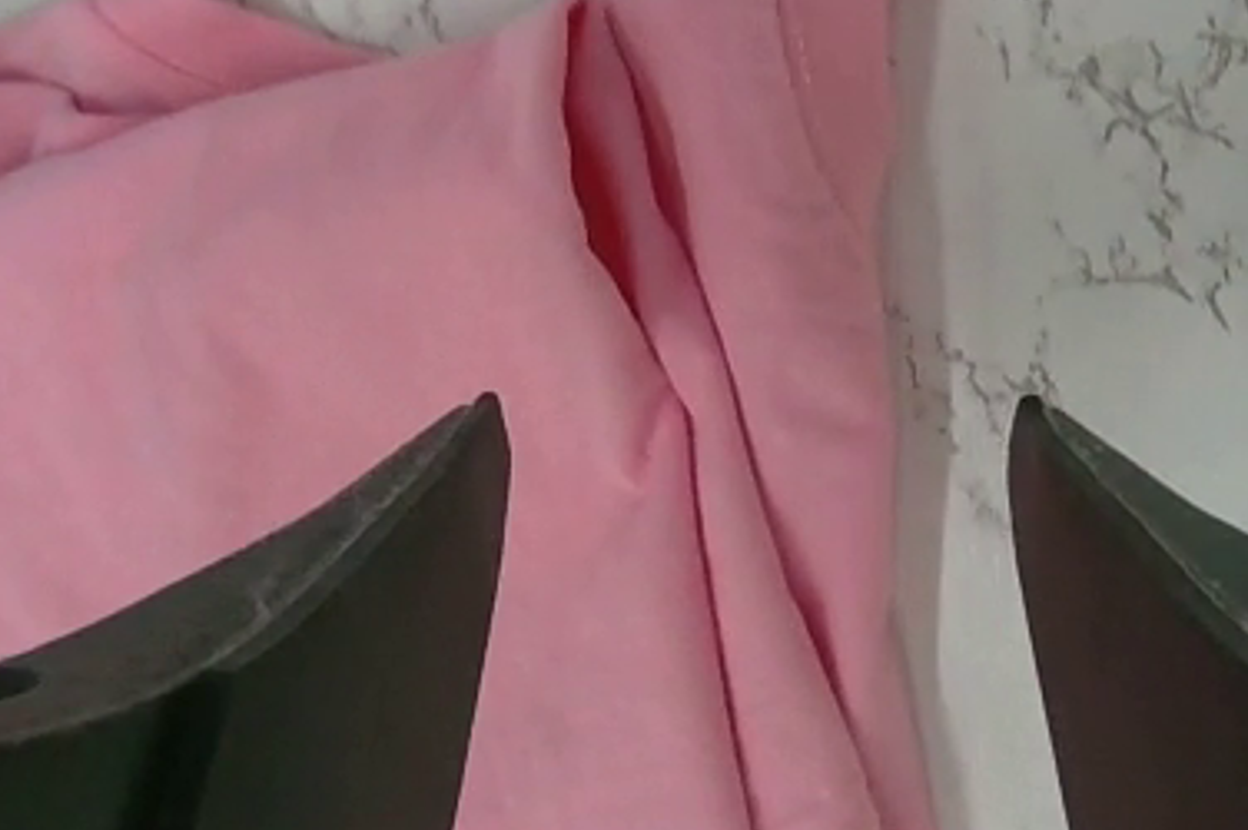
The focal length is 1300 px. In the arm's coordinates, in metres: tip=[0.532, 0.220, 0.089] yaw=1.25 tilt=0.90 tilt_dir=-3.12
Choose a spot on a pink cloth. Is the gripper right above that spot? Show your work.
Pink cloth: pixel (234, 247)
Going straight down, the gripper lands at: (921, 370)
Offset right in the picture: about -0.109 m
Offset up in the picture: about 0.022 m
Picture right, in the arm's axes = (cos(yaw), sin(yaw)) = (cos(1.25), sin(1.25)) = (0.315, 0.949)
Picture up, in the arm's axes = (-sin(yaw), cos(yaw)) = (-0.949, 0.315)
Move = offset right * picture right + offset up * picture up = -0.109 * (0.315, 0.949) + 0.022 * (-0.949, 0.315) = (-0.055, -0.097) m
Target = tip + move = (0.532, 0.220) + (-0.055, -0.097) = (0.477, 0.123) m
Distance to move = sqrt((-0.055)^2 + (-0.097)^2) = 0.112 m
Lined up (within 0.02 m)? 0.112 >= 0.02, so no
